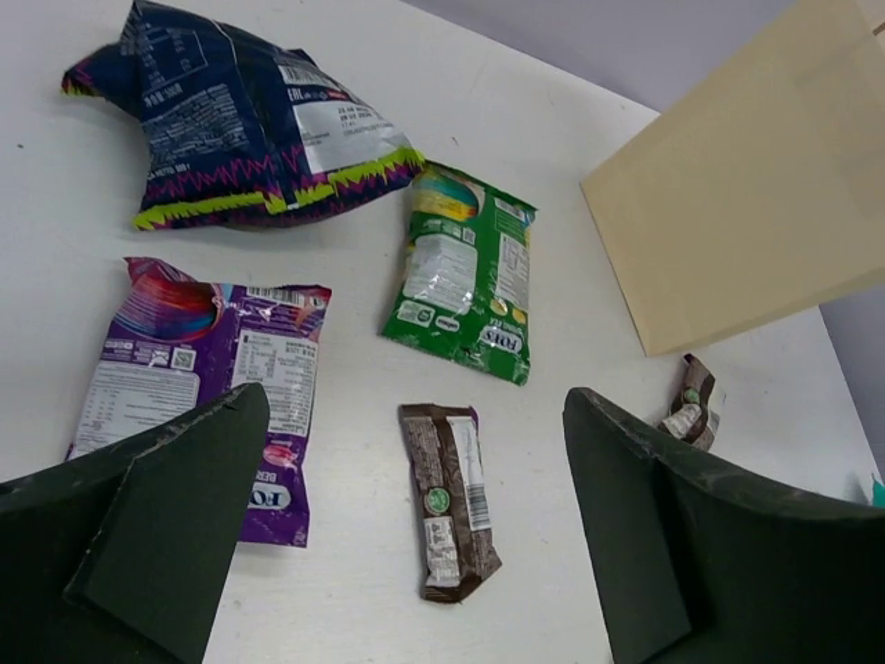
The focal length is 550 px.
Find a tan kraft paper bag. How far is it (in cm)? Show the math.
Location: (739, 213)
Endpoints: (716, 71), (801, 309)
Apparent span = √((801 − 716)² + (309 − 71)²) = 253 px
Real span ≈ 20.9 cm
Depth = focal length × real span ÷ apparent span = 550 × 20.9 ÷ 253 = 45.4 cm
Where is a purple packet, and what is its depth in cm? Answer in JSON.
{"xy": [185, 339], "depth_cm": 31.3}
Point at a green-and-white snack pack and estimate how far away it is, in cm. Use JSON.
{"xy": [462, 303], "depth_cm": 43.1}
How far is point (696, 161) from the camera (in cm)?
47.0
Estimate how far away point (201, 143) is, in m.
0.330
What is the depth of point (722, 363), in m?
0.608
